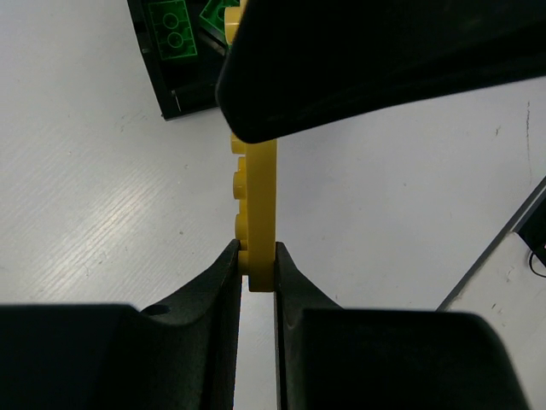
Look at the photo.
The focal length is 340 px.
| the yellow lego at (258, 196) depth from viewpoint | 0.11 meters. |
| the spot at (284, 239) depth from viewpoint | 0.35 meters. |
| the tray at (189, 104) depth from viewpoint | 0.29 meters. |
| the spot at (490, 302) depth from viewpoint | 0.40 meters. |
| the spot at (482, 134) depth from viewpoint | 0.39 meters. |
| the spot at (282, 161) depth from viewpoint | 0.34 meters. |
